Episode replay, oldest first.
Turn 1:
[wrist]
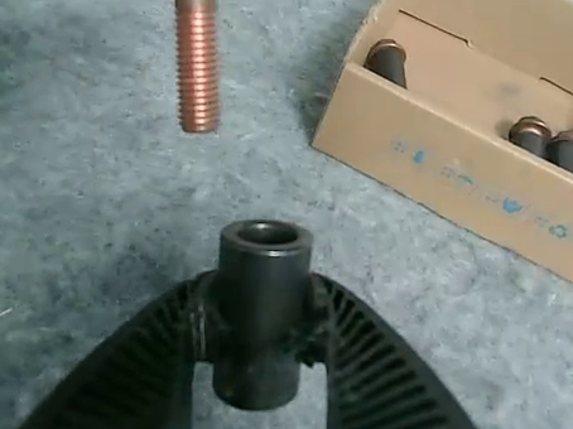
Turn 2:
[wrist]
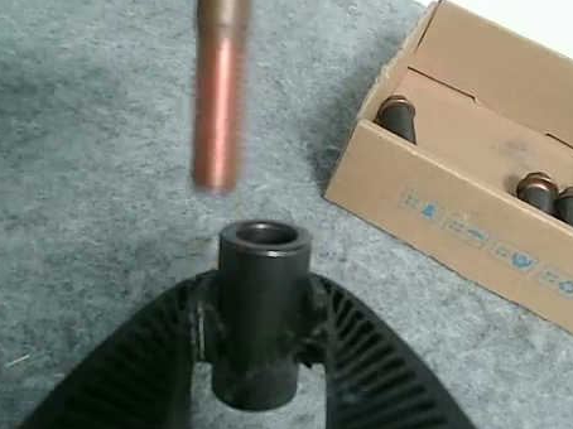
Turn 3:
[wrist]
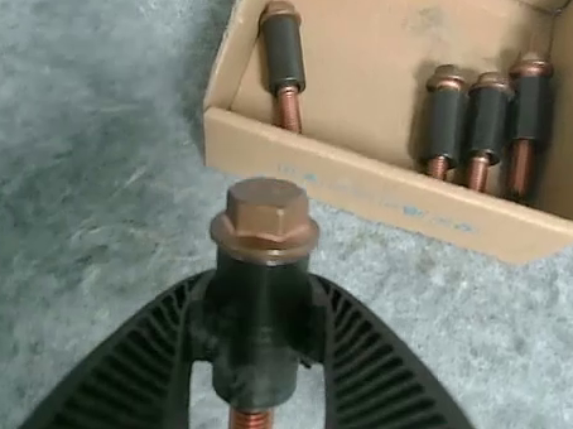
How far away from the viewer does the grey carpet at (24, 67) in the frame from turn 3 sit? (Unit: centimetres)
26.1 centimeters.
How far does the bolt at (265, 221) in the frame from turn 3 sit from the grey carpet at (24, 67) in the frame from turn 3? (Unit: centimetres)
21.2 centimeters.
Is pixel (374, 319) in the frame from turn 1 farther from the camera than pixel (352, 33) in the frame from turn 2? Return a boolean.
False
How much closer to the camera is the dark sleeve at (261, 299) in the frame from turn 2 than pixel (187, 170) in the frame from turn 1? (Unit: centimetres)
13.4 centimeters.
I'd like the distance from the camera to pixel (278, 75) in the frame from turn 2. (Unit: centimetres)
33.4 centimeters.
